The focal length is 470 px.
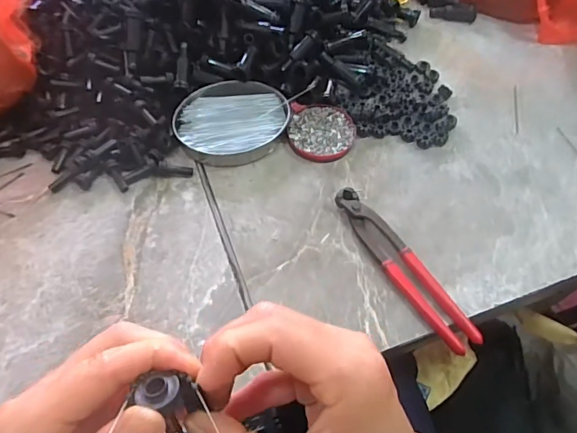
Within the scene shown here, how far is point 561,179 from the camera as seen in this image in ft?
1.79

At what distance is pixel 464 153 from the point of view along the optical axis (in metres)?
0.56

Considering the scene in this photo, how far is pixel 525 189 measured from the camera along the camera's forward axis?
1.777ft

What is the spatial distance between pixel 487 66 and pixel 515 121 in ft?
0.34

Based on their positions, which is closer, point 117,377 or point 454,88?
point 117,377

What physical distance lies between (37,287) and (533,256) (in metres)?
0.51

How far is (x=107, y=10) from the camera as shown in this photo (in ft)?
1.84

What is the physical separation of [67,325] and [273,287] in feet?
0.65

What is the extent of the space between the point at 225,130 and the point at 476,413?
484mm

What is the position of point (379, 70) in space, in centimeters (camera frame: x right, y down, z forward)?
(11.9, -19.0, 61.1)

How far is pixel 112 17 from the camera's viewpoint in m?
0.56

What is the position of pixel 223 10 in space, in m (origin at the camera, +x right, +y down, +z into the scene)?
(-0.082, -0.258, 0.584)

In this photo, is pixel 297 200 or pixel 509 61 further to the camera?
pixel 509 61

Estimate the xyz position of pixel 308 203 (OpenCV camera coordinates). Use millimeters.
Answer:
(22, -15, 522)

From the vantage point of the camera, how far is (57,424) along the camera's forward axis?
18.7 cm

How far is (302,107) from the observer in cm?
58.5

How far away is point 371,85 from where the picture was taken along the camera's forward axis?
0.60 m

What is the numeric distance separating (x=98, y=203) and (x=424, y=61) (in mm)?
453

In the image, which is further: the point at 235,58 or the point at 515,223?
the point at 235,58

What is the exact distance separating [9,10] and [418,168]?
19.78 inches

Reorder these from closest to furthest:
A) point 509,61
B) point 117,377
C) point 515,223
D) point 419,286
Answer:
point 117,377
point 419,286
point 515,223
point 509,61

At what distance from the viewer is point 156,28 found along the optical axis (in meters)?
0.57

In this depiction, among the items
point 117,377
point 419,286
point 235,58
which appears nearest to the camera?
point 117,377
